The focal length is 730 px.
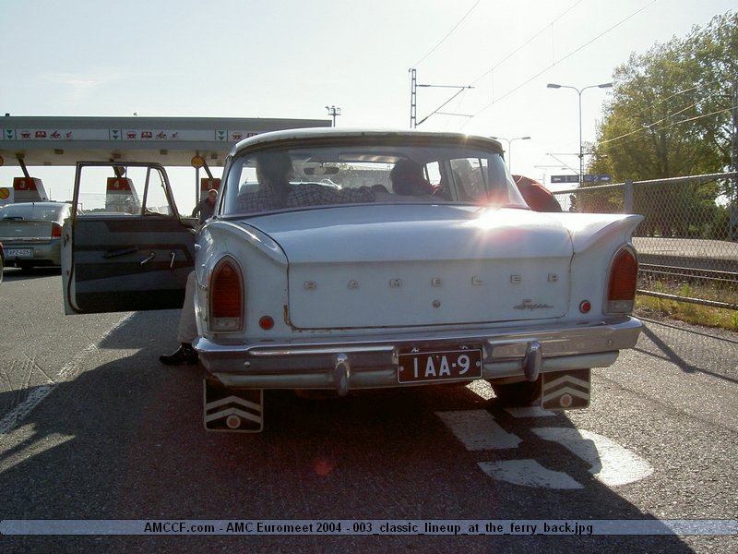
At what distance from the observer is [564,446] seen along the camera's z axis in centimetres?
401

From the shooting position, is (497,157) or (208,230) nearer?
(208,230)

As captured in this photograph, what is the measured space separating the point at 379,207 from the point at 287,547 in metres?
2.02

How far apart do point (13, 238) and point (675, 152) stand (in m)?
52.0

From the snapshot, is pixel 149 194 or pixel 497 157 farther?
pixel 149 194

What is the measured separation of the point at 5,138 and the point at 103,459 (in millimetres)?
14042

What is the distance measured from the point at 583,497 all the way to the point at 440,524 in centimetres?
72

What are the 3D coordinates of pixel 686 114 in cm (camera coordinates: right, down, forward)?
(2382, -1220, 5506)

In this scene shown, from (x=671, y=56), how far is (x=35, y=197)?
167 ft

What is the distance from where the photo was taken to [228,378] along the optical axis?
3.38 m

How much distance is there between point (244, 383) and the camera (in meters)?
3.38

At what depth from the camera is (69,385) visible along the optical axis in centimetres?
555

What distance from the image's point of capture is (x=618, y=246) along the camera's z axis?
12.4ft

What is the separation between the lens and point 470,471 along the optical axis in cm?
362

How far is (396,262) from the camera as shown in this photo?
11.5 ft

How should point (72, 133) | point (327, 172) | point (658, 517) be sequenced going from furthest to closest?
point (72, 133)
point (327, 172)
point (658, 517)

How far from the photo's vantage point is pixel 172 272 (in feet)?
19.0

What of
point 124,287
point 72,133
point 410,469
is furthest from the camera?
point 72,133

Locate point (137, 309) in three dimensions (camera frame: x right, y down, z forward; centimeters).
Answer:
(-180, 26, 573)

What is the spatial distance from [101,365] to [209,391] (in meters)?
2.99

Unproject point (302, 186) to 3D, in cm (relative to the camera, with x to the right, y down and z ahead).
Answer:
(-40, -53, 436)

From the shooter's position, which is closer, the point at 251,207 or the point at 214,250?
the point at 214,250

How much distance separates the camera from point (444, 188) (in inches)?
182
